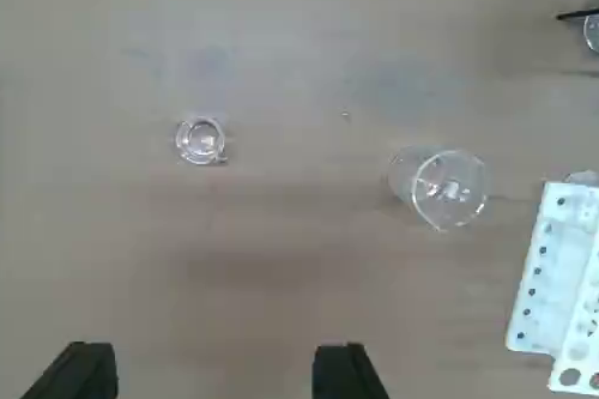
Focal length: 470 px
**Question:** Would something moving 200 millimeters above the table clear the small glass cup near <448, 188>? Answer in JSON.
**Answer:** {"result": true}

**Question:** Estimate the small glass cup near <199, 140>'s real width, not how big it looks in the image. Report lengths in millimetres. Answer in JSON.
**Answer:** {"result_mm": 57}

